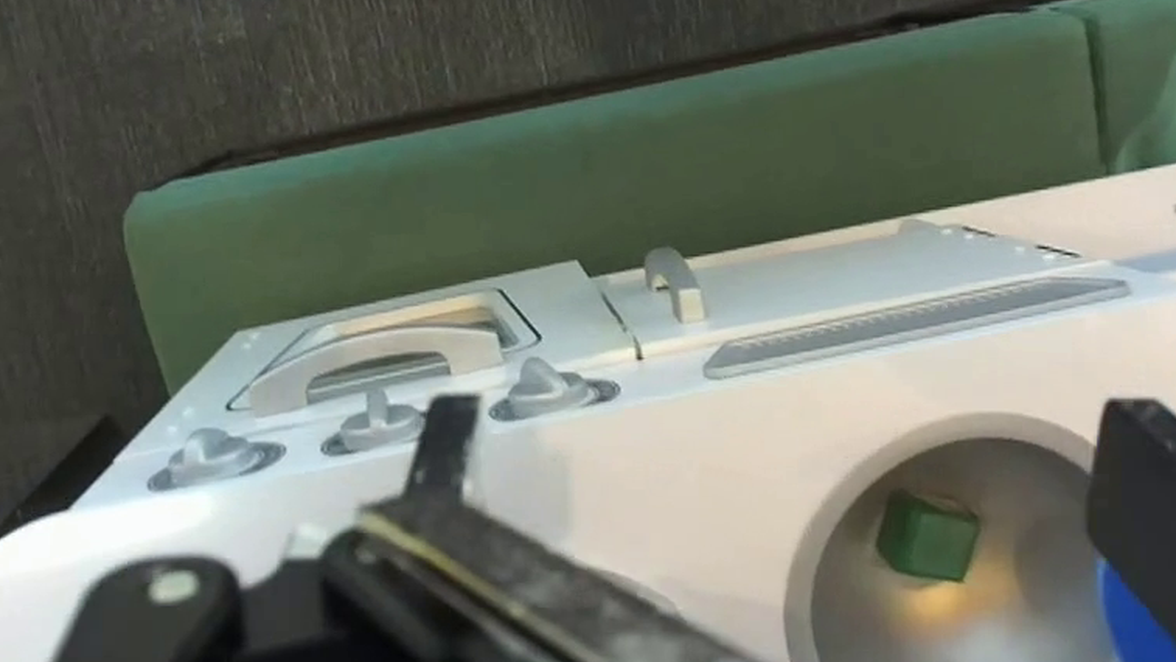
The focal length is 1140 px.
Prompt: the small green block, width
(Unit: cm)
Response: My estimate is 4.3 cm.

